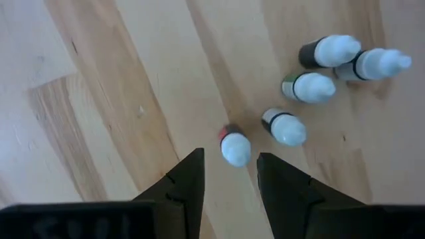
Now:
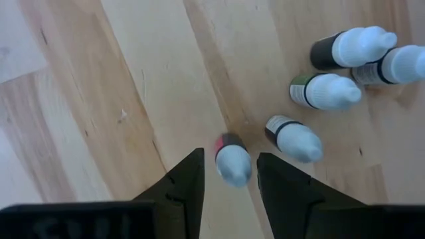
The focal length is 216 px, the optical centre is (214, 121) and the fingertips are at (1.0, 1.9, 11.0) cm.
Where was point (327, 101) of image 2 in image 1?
[310, 96]
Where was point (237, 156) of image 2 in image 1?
[238, 142]
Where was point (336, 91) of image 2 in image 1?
[316, 88]
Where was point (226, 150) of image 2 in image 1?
[229, 137]
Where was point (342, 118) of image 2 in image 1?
[327, 109]
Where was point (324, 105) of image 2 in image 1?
[309, 99]
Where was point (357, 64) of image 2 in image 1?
[334, 65]
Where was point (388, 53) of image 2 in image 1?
[359, 55]
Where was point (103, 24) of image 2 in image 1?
[123, 34]
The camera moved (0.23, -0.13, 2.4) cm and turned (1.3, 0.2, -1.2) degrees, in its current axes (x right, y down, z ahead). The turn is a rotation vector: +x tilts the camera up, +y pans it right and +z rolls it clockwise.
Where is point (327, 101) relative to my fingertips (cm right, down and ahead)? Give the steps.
Same point in image 1: (310, 96)
Lens distortion: small
Without the rotation = (310, 96) rotated by (-1.3, -0.2, 1.2) degrees = (309, 103)
Parallax in x = 309 - 327 = -18 px
Pixels from centre = 309 - 214 = 95 px
Depth = (focal length · move right - pixels from centre · move ahead) / parallax = (216 · 0.23 - 95 · 2.4) / (-18) = (49.68 - 228) / (-18) = -178.32 / (-18) = 9.9 cm
Right of the camera = (x - centre x) · depth / focal length = (327 - 214) · 9.9 / 216 = 5.2 cm
Down from the camera = (y - centre y) · depth / focal length = (101 - 121) · 9.9 / 216 = -0.9 cm
From the fingertips = (right, down, depth) - fingertips = (5.2, -0.9, 9.9) - (1.0, 1.9, 11.0) = (4.2, -2.8, -1.1) cm
Is that point where the fingertips would close? no
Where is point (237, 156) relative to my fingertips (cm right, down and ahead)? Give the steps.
Same point in image 1: (238, 142)
Lens distortion: small, but the point shifts too little to triangulate reliably
Estimated depth ≈ 9.9 cm
Right of the camera = (x - centre x) · depth / focal length = (237 - 214) · 9.9 / 216 = 1.1 cm
Down from the camera = (y - centre y) · depth / focal length = (156 - 121) · 9.9 / 216 = 1.6 cm
From the fingertips = (right, down, depth) - fingertips = (1.1, 1.6, 9.9) - (1.0, 1.9, 11.0) = (0.1, -0.3, -1.1) cm
Is that point where the fingertips would close? yes
